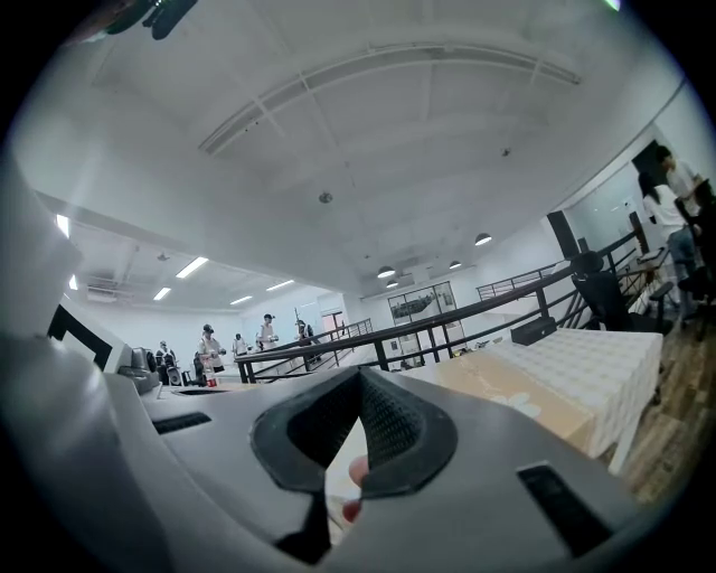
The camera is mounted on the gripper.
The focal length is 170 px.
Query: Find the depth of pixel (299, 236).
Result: 136.1 inches
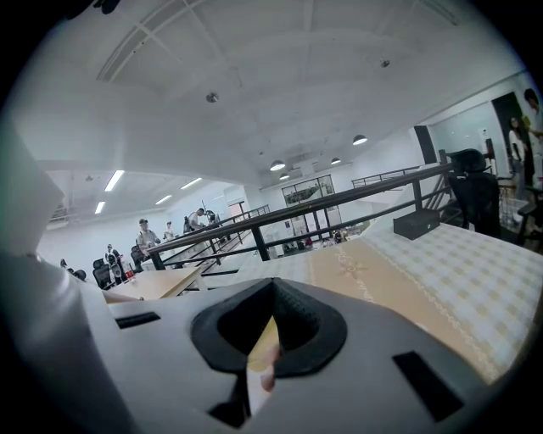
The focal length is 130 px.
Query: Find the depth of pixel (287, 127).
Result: 149.6 inches
